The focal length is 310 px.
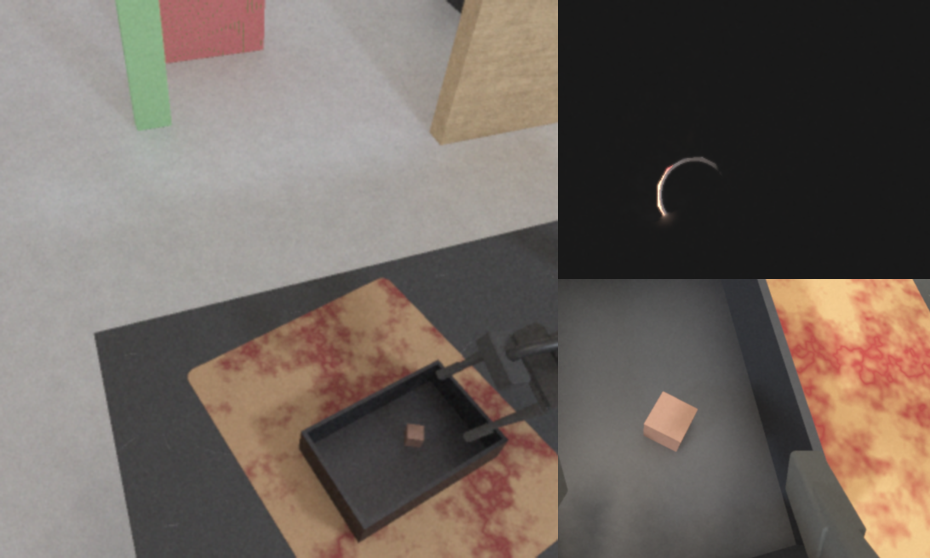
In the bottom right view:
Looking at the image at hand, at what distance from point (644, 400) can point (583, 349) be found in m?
0.046

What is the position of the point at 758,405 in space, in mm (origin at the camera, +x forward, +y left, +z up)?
(189, -8, 8)

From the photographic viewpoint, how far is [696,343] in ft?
0.632

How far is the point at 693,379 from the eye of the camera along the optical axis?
18.4cm

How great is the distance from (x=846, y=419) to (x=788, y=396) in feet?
0.242

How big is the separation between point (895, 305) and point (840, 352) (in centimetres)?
7.8

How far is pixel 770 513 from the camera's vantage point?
0.563ft

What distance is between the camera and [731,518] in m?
0.164

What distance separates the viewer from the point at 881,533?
19.2 cm

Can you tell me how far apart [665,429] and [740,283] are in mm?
102

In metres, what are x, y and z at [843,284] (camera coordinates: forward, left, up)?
(0.256, -0.078, 0.107)

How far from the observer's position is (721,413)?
0.182m

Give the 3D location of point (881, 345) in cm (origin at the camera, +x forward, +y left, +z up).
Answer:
(24.6, -10.4, 5.6)

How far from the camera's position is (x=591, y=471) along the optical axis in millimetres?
149

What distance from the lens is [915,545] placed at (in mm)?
197

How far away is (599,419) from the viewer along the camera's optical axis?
159 millimetres
